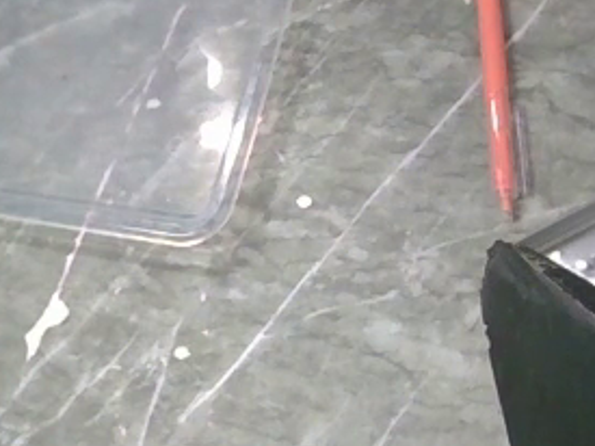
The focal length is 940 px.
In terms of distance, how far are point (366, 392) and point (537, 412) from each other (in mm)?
303

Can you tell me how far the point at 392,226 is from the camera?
1.462 ft

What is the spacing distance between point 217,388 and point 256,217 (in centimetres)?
8.5

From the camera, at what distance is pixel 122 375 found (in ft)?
1.539

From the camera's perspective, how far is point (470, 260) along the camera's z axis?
428mm

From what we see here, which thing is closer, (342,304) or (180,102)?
(342,304)

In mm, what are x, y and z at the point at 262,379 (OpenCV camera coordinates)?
(-17, 72, 443)

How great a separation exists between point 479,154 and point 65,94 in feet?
0.807

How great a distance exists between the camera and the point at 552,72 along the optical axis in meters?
0.443

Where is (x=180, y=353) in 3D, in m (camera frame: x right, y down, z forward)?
(-0.058, 0.063, 0.463)

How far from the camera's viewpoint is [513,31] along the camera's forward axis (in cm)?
45.7

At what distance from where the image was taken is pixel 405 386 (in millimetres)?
420

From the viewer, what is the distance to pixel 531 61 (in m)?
0.449

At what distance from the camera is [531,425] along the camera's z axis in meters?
0.129

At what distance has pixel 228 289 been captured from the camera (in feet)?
1.525

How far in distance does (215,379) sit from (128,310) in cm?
6.2

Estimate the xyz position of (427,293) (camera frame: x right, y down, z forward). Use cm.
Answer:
(5.8, 3.1, 43.0)

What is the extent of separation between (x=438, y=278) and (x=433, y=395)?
0.170 feet

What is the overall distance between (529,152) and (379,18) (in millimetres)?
110
